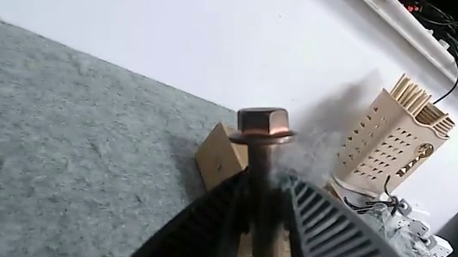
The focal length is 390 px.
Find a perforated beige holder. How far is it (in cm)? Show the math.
Location: (401, 130)
Endpoints: (344, 185), (430, 99)
Span in the image = sqrt((430 - 344)**2 + (185 - 99)**2) = 122 px
True span ~ 18.4 cm
Depth = focal length * true span / span in the image = 390 * 18.4 / 122 = 58.8 cm
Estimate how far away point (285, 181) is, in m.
0.12
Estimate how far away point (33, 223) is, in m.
0.23
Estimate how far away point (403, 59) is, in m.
0.65
